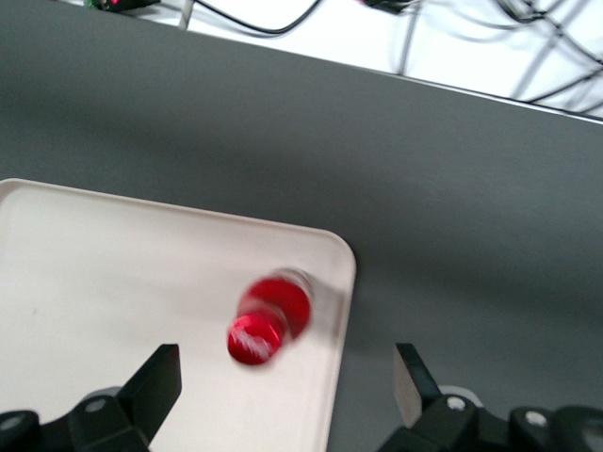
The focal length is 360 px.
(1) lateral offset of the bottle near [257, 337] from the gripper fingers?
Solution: left by 1.5 centimeters
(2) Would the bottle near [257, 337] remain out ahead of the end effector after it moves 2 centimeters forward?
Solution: yes
